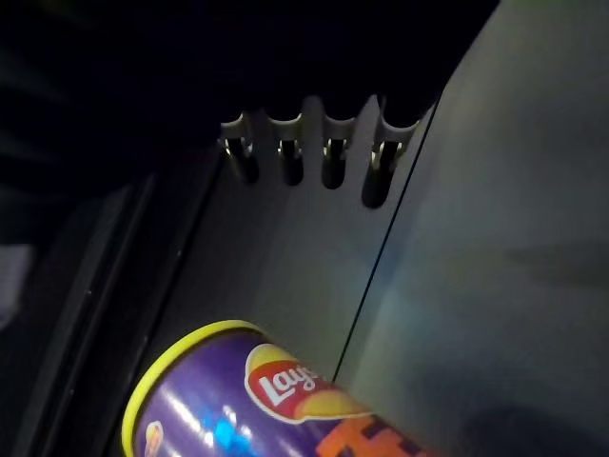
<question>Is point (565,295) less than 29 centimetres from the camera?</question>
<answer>yes</answer>
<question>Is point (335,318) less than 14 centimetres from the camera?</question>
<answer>no</answer>
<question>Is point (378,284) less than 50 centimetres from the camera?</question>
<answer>yes</answer>
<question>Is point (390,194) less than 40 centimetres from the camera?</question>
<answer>yes</answer>
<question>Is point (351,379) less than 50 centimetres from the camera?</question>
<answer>yes</answer>
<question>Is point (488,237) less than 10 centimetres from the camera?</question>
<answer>no</answer>
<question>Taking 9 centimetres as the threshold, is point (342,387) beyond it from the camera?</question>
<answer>yes</answer>
